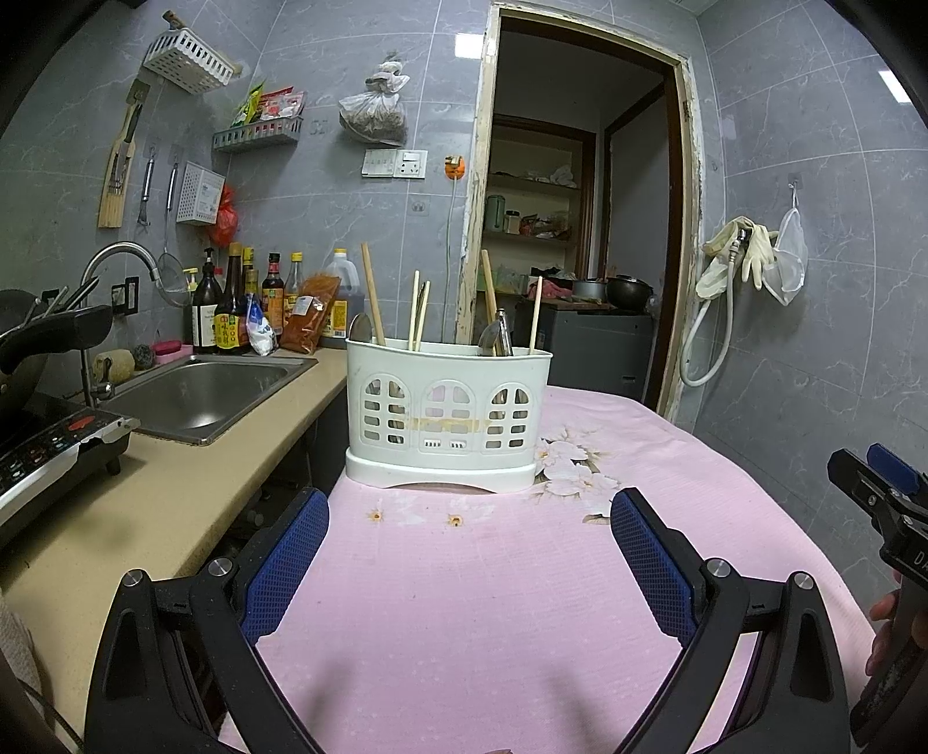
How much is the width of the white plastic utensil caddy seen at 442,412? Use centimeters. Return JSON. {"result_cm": 17.2}
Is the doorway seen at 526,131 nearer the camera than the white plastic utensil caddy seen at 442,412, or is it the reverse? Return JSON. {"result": "white plastic utensil caddy"}
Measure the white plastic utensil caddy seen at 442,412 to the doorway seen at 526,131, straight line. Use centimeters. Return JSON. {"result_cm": 232.3}
